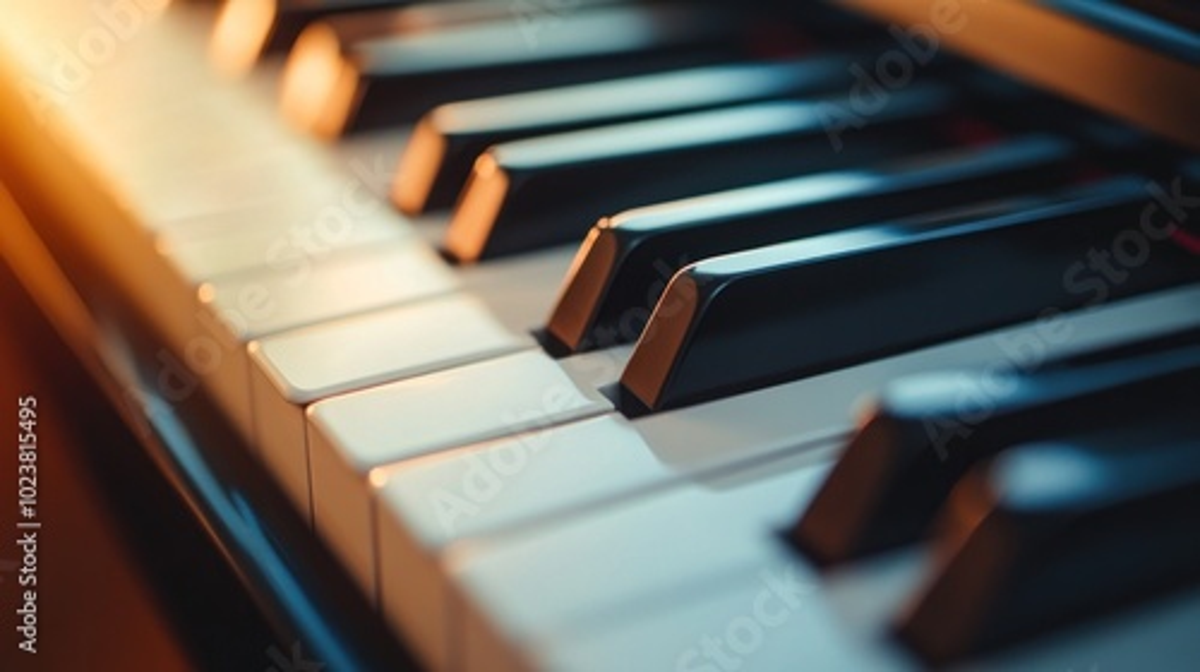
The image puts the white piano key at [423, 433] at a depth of 30.0 cm.
